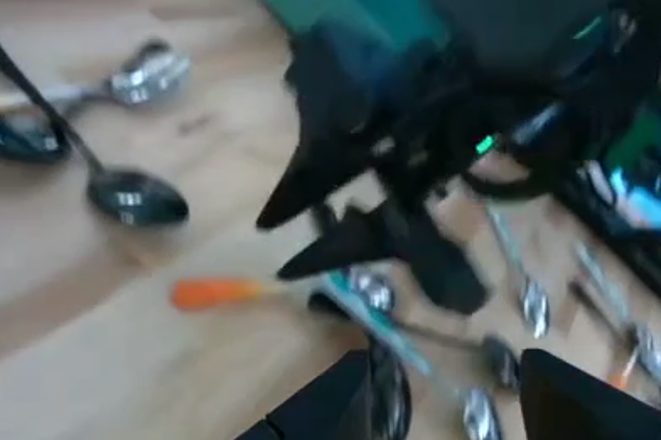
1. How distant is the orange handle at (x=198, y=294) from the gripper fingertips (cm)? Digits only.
24.5
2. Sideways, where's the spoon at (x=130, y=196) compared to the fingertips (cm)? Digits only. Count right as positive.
-16.3
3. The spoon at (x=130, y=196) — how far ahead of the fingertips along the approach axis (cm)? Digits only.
21.1
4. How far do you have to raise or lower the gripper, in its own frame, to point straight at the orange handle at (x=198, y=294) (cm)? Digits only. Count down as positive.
6.1
